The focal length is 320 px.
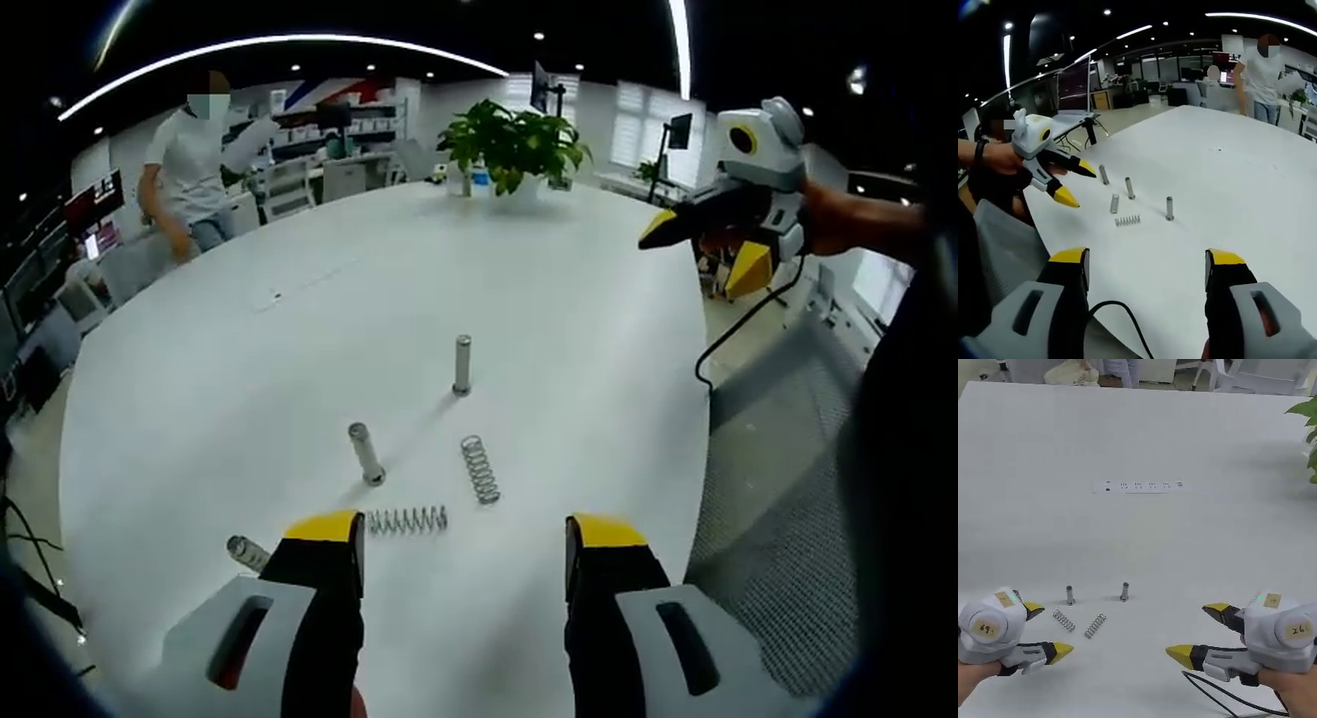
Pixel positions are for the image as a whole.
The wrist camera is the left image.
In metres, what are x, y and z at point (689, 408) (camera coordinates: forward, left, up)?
(0.276, -0.229, -0.036)

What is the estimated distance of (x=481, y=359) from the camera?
31.7 centimetres

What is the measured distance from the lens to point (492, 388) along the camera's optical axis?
0.945ft

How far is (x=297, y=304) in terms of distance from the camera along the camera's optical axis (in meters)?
0.393

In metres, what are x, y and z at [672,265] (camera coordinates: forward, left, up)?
(0.605, -0.472, 0.255)

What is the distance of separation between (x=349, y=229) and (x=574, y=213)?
675 millimetres

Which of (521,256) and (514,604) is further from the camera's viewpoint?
(521,256)

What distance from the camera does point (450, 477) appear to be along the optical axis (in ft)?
0.719

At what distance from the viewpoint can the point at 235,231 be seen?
6.323 feet

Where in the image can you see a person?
(188, 166)

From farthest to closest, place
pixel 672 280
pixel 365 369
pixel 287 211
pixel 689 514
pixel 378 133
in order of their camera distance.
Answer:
pixel 378 133, pixel 287 211, pixel 672 280, pixel 365 369, pixel 689 514

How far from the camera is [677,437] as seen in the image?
24.8cm

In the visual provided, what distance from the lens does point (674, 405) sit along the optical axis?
0.278 meters

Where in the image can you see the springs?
(407,518)

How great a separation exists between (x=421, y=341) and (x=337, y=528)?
26.2cm

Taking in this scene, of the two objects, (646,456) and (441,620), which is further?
(646,456)

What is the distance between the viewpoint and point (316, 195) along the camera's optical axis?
2509 millimetres

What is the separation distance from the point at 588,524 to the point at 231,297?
0.593 meters

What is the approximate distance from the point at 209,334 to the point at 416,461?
380 mm
